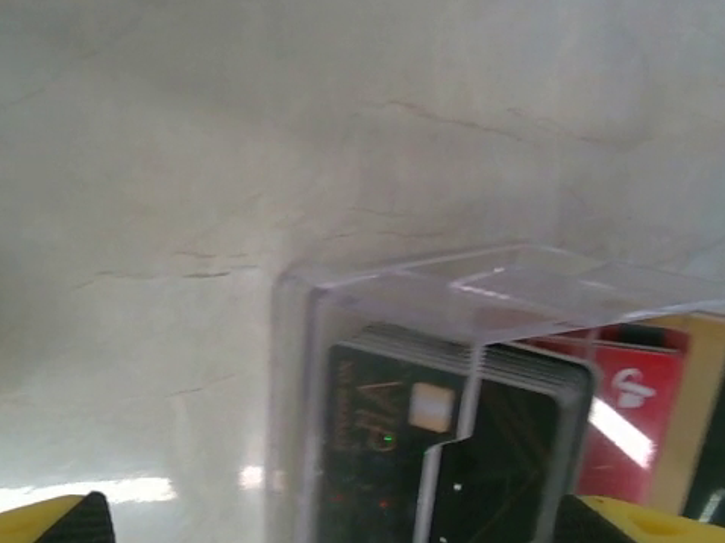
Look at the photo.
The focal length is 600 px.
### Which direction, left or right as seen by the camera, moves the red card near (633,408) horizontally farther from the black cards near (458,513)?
right

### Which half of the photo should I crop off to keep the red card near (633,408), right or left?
left

